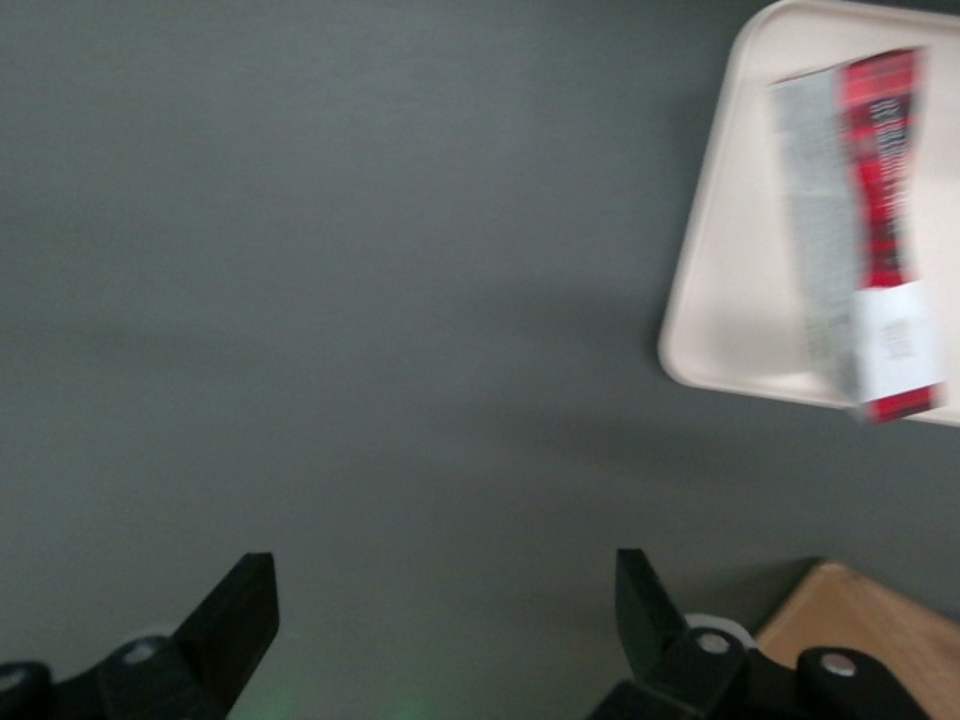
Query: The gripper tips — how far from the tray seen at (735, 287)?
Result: 35.2cm.
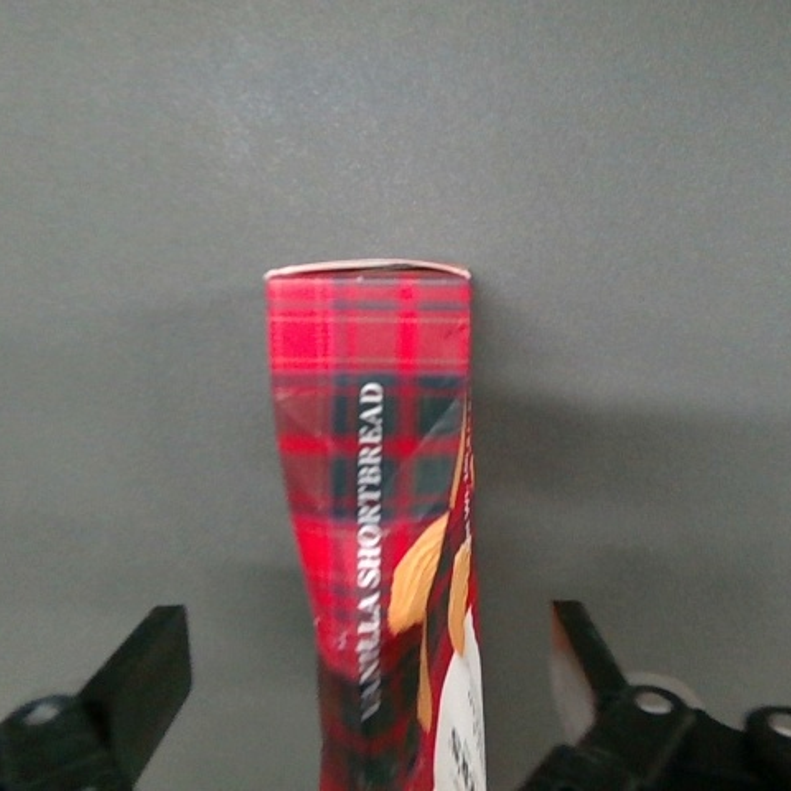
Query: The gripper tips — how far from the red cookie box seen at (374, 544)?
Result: 4.2cm.
